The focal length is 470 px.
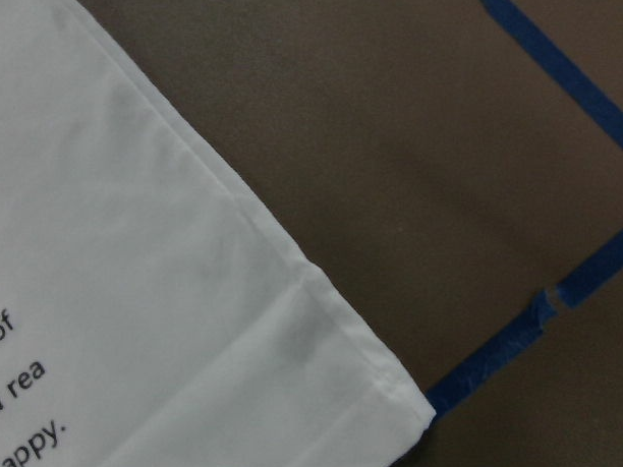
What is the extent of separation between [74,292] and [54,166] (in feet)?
0.181

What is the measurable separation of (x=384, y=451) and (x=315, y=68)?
151 millimetres

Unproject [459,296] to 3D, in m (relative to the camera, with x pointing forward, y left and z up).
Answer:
(0.174, -0.055, -0.023)

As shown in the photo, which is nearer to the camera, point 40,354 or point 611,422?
point 611,422

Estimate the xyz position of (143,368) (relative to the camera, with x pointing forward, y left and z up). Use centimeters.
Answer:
(18.4, 6.6, -5.3)

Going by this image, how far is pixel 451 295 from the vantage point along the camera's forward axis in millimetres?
175

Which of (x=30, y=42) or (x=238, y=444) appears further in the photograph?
(x=30, y=42)

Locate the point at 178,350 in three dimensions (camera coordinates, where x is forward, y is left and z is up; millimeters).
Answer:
(184, 52, -46)

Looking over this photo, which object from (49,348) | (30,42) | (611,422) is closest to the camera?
(611,422)

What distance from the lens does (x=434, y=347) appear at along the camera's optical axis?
0.173m

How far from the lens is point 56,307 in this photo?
0.192 metres

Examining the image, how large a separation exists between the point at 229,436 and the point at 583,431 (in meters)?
0.127

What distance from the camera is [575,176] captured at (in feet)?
0.575

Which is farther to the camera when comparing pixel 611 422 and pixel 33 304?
pixel 33 304

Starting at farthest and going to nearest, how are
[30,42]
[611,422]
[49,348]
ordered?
[30,42] → [49,348] → [611,422]

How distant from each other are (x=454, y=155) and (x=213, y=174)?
0.096 metres

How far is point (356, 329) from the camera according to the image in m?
0.177

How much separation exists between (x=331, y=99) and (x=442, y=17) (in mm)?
56

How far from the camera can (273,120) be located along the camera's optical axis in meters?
0.193

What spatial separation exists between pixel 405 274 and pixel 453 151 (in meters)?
0.052

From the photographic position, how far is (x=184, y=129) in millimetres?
197

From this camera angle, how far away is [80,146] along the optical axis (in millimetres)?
202

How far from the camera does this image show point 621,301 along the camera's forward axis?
0.167m
